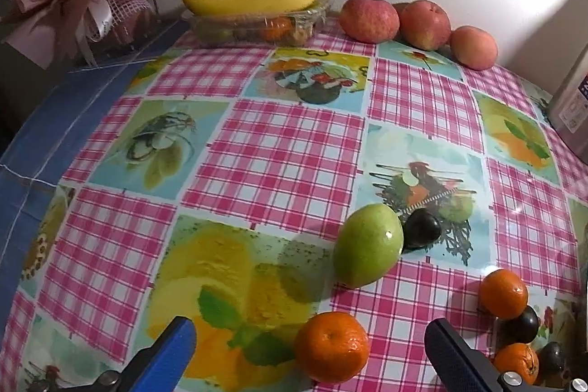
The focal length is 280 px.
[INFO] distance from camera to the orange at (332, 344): 12.9 centimetres
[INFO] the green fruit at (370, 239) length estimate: 5.2 centimetres
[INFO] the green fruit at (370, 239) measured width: 3.7 centimetres
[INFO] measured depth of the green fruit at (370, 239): 15.1 centimetres
